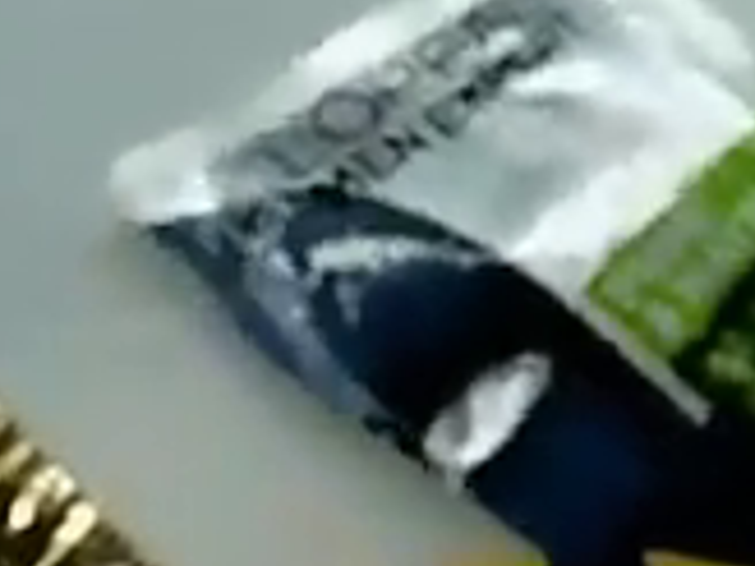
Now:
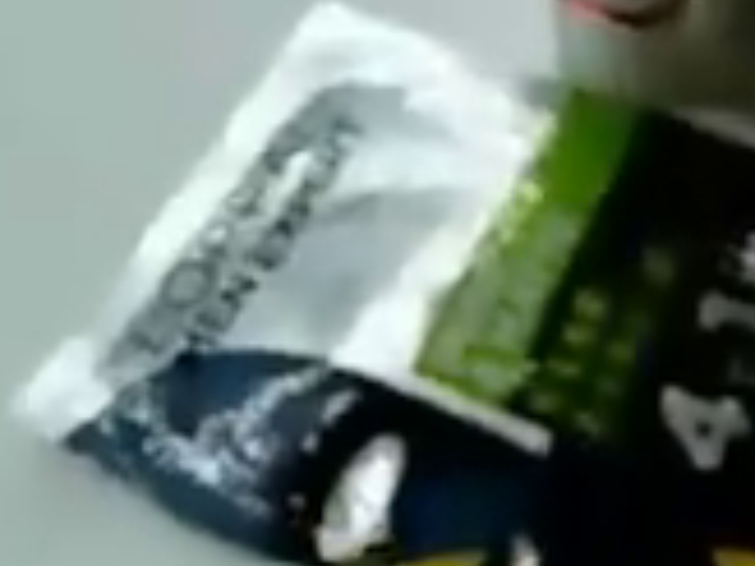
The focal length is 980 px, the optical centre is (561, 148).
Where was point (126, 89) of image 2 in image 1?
out of view
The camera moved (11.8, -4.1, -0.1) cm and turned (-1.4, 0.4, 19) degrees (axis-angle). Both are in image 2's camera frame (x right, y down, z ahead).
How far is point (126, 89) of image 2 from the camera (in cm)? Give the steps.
Match in image 1: out of view, so can't triangulate
Depth by eye ≈ 21.3 cm
